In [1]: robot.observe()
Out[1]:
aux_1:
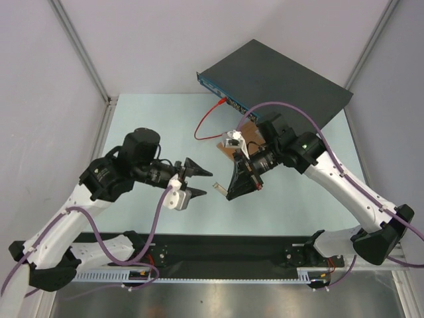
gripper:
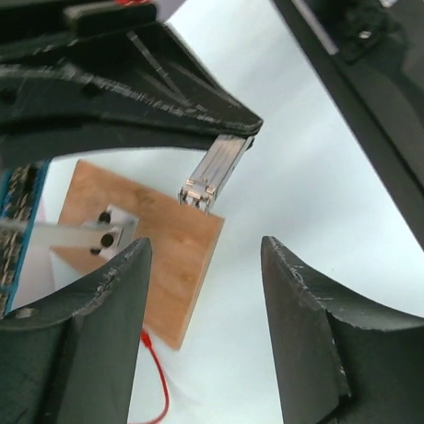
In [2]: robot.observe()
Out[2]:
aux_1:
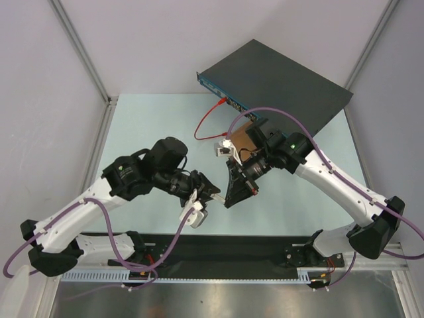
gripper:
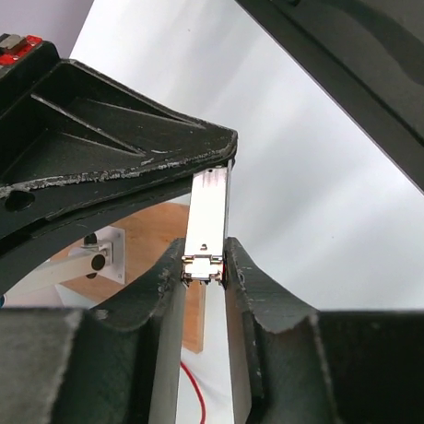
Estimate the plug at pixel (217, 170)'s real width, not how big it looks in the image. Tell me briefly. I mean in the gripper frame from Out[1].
That'd be about 1.5 centimetres.
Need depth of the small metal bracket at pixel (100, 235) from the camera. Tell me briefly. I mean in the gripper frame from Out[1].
Looks like 61.5 centimetres.
